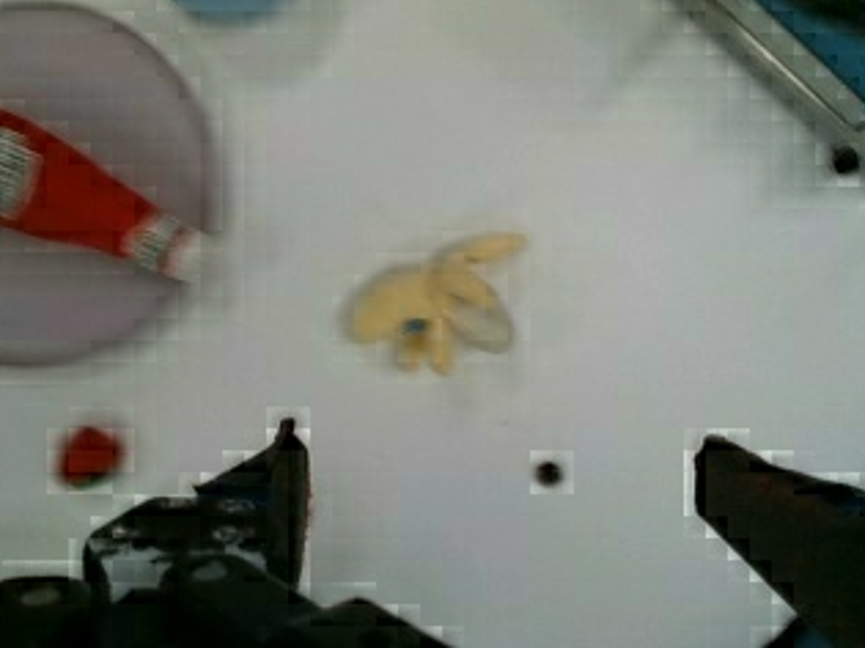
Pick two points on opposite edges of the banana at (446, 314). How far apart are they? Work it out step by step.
Real size ≈ 6.7 cm
Endpoints: (424, 259), (459, 346)
Apparent size = √((459 - 424)² + (346 - 259)²) = 94 px
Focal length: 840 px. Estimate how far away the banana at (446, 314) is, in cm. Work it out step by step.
Distance = focal length · real size / apparent size = 840 · 6.7 / 94 = 59.9 cm
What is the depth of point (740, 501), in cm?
15.0
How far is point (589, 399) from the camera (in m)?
0.604
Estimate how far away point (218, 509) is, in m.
0.124
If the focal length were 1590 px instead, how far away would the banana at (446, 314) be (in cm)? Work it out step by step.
Distance = focal length · real size / apparent size = 1590 · 6.7 / 94 = 113.3 cm
